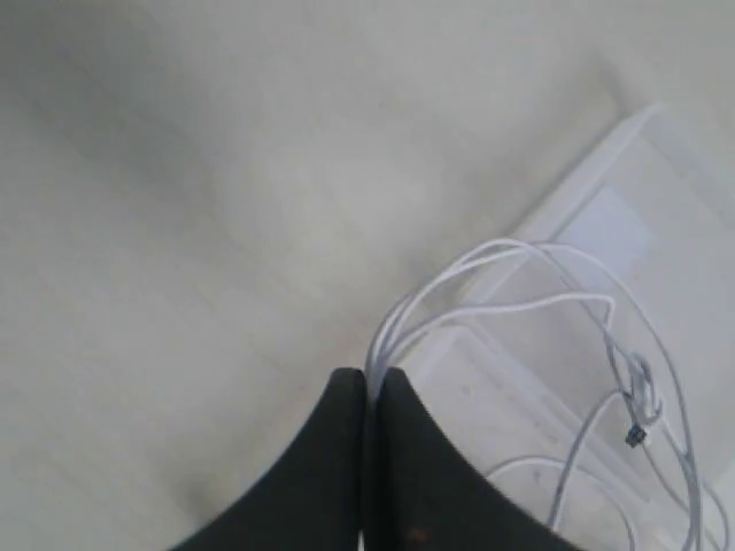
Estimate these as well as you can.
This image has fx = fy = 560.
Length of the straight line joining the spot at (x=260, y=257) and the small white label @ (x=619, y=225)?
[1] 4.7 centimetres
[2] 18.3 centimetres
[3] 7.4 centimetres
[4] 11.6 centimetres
4
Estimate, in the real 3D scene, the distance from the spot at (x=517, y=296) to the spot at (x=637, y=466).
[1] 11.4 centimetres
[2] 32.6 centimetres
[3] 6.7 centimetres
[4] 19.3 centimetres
3
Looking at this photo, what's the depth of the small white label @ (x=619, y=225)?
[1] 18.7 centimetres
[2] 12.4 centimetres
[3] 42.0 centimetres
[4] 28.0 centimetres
1
